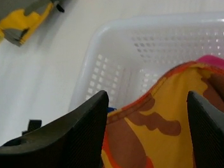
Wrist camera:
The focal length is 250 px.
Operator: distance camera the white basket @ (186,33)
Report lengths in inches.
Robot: It's 12.4 in away.
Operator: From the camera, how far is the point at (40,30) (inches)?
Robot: I'd say 24.2 in.
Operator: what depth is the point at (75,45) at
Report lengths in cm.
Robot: Looks like 54.0 cm.
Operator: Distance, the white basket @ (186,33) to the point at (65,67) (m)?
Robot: Best guess: 0.290 m.
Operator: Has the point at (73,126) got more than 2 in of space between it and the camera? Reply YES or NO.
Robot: YES.
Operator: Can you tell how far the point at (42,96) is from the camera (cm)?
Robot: It's roughly 53.5 cm from the lens.
